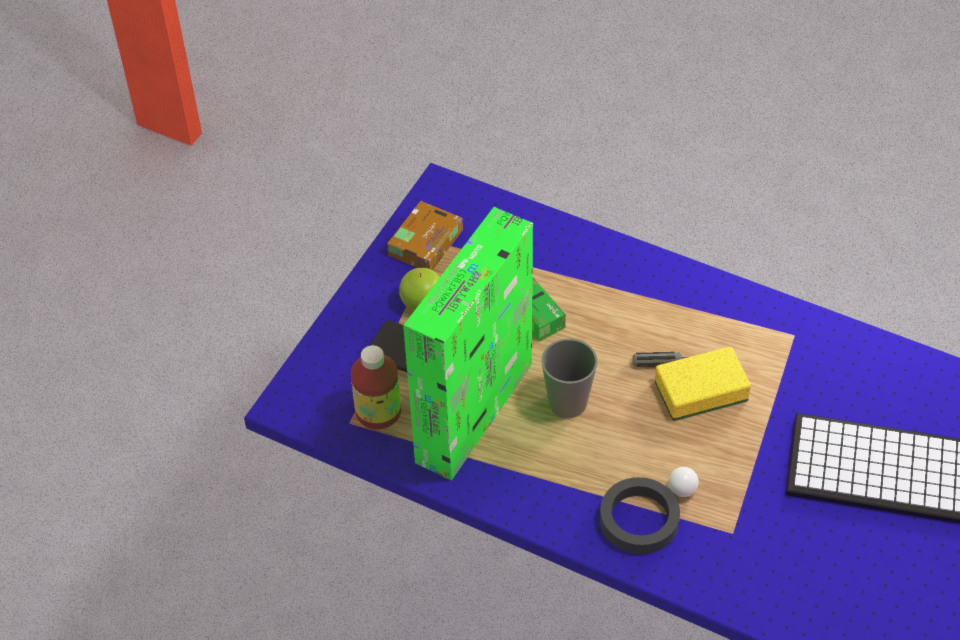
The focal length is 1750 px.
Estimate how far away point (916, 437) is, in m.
2.372
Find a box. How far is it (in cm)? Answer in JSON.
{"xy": [425, 236], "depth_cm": 259.6}
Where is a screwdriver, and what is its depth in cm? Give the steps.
Position in the image: (655, 358)
Endpoints: (632, 359), (680, 359)
Apparent size = 680 - 632 = 48 px
Physical size ≈ 6.7 cm
Depth = focal length × physical size / apparent size = 1750 × 6.7 / 48 = 244.3 cm
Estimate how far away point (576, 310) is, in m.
2.541
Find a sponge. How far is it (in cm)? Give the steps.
Position in the image: (702, 383)
Endpoints: (660, 394), (744, 372)
Apparent size = √((744 - 660)² + (394 - 372)²) = 87 px
Physical size ≈ 12.1 cm
Depth = focal length × physical size / apparent size = 1750 × 12.1 / 87 = 243.4 cm
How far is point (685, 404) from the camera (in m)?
2.391
